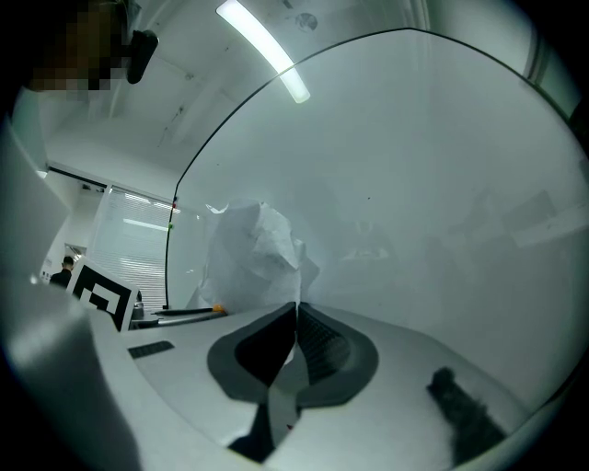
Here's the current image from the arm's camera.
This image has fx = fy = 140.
Query: Quick one: depth of the paper seen at (251, 254) (inches)? Answer in a sentence.
Result: In this image, the depth of the paper seen at (251, 254) is roughly 5.9 in.
Query: What's the depth to the spot at pixel (192, 204) (inches)? Answer in a sentence.
Result: As far as I can tell, the spot at pixel (192, 204) is 13.4 in from the camera.
Query: Which lies at a shorter distance from the camera: the spot at pixel (244, 139) or the spot at pixel (245, 279)? Answer in a sentence.
Result: Measured from the camera, the closer of the spot at pixel (244, 139) and the spot at pixel (245, 279) is the spot at pixel (245, 279).
